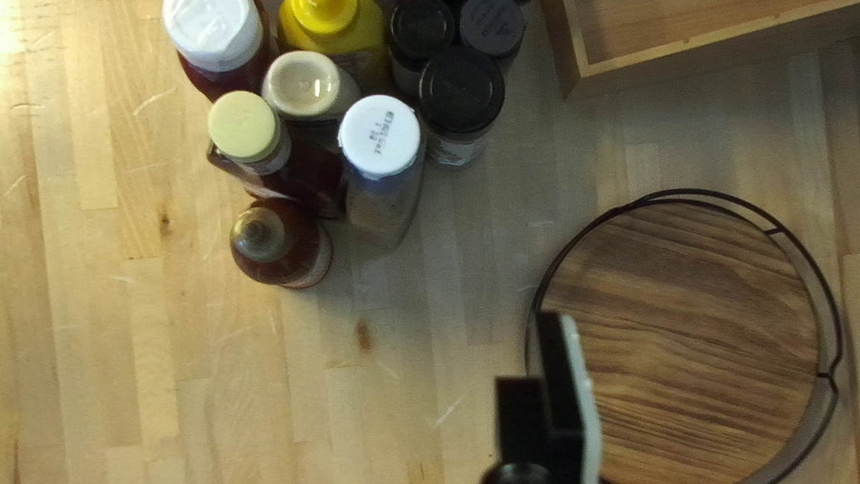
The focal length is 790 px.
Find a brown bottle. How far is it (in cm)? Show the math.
Location: (282, 251)
Edges: (268, 283), (295, 205)
Apparent size = √((295 - 268)² + (283 - 205)²) = 83 px
Physical size ≈ 5.1 cm
Depth = focal length × physical size / apparent size = 790 × 5.1 / 83 = 48.5 cm
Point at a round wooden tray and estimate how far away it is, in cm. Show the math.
Location: (681, 290)
Edges: (641, 206), (741, 483)
Apparent size = √((741 - 641)² + (483 - 206)²) = 294 px
Physical size ≈ 22.8 cm
Depth = focal length × physical size / apparent size = 790 × 22.8 / 294 = 61.3 cm
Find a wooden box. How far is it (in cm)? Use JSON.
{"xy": [666, 6], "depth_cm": 62.4}
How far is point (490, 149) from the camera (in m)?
0.621
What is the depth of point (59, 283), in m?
0.596
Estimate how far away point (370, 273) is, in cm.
61.5
